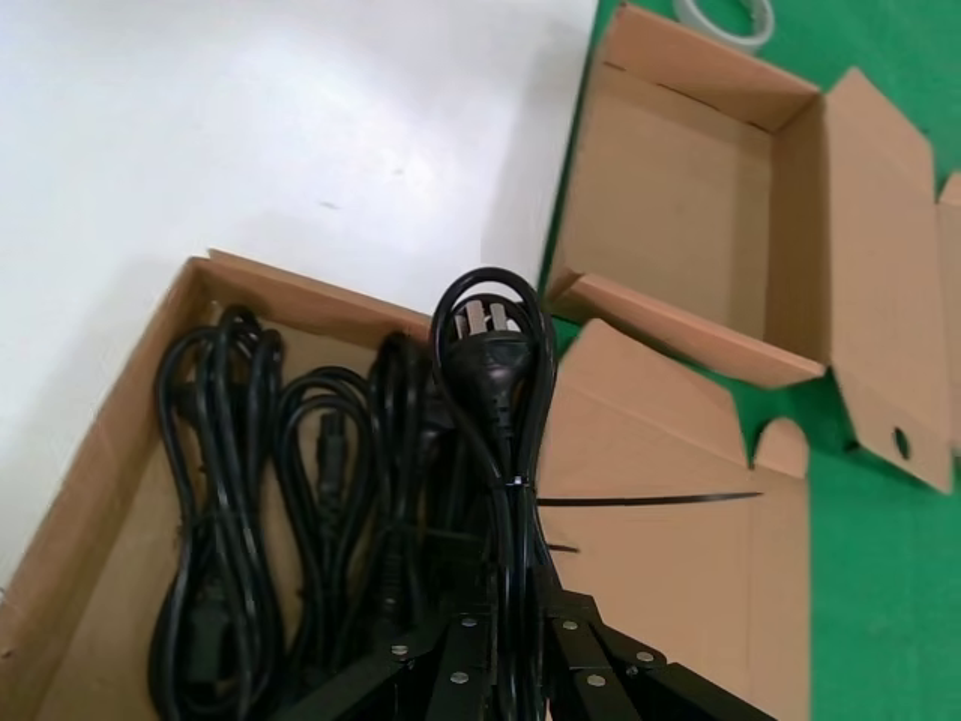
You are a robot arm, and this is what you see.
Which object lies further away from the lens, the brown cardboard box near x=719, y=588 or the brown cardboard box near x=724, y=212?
brown cardboard box near x=724, y=212
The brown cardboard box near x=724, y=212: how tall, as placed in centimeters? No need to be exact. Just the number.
5
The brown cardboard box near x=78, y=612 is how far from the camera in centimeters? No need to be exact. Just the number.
26
